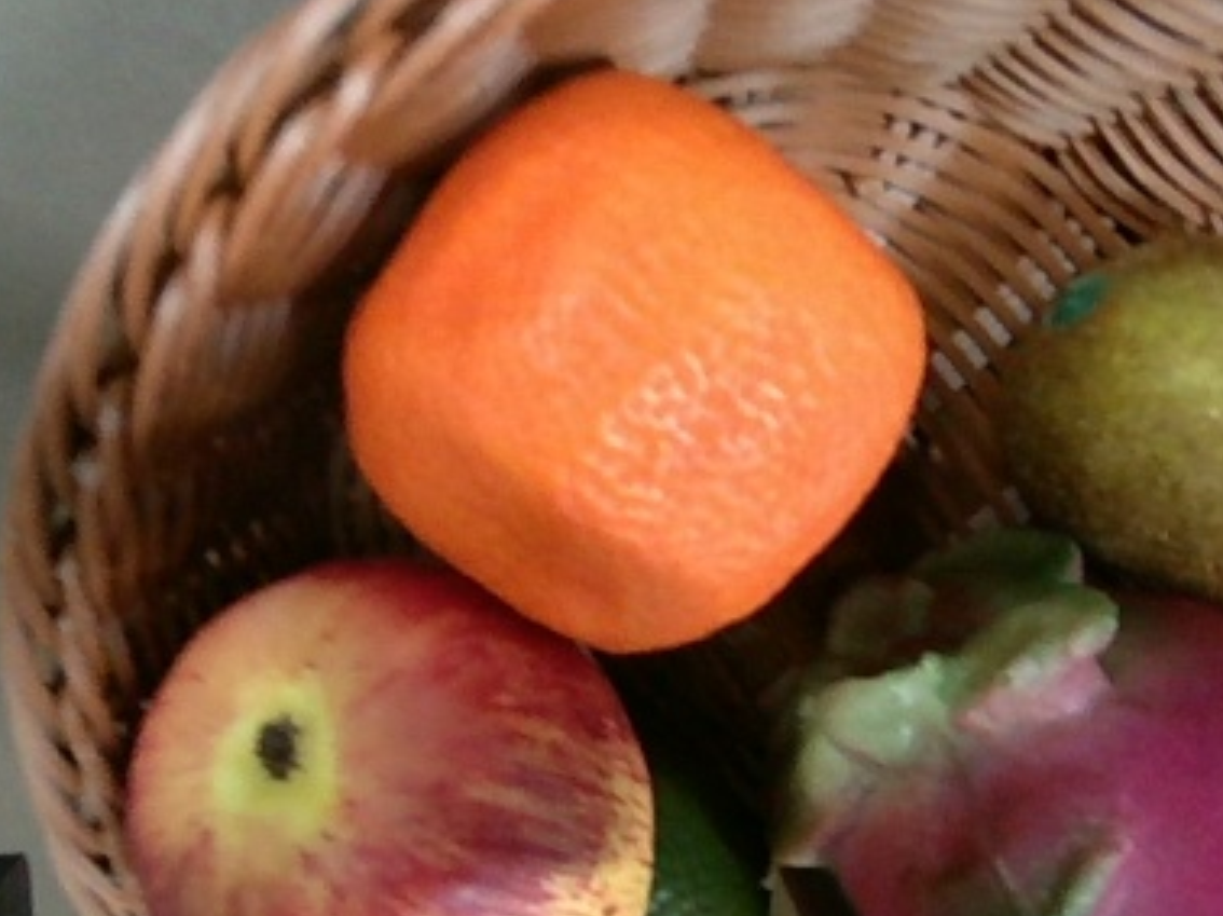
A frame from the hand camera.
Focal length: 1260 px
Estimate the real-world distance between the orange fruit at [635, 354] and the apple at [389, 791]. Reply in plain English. Taking depth into account, the orange fruit at [635, 354] and the apple at [389, 791] are 5.9cm apart.
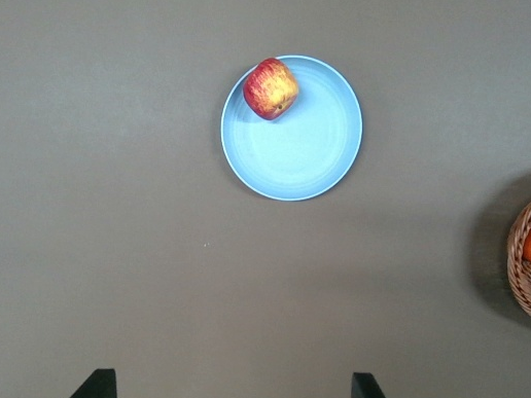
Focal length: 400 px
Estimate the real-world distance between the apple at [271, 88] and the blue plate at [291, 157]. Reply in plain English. Taking depth into account, the apple at [271, 88] and the blue plate at [291, 157] are 11.4cm apart.
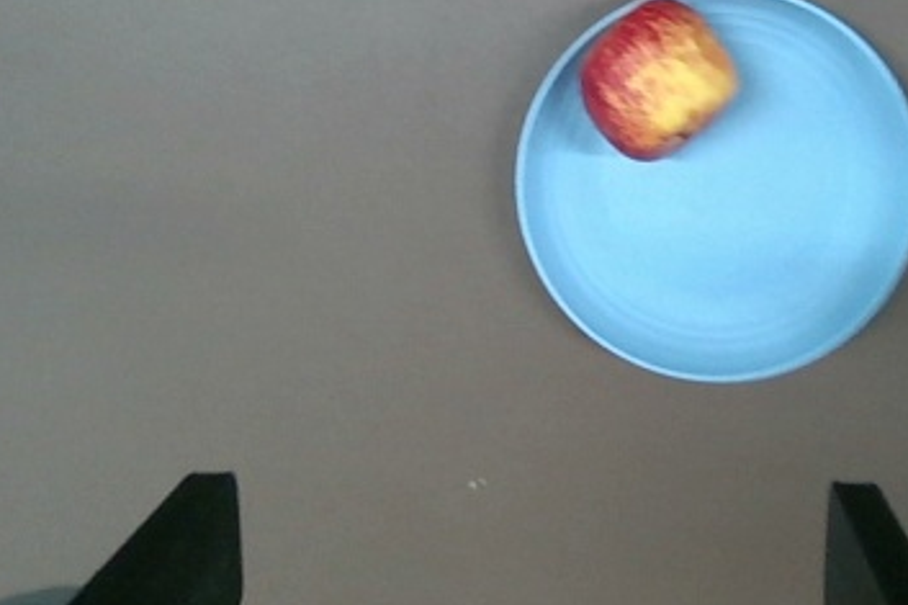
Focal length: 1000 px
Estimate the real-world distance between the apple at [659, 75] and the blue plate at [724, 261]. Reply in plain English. Taking depth into account, the apple at [659, 75] and the blue plate at [724, 261] are 12.4cm apart.
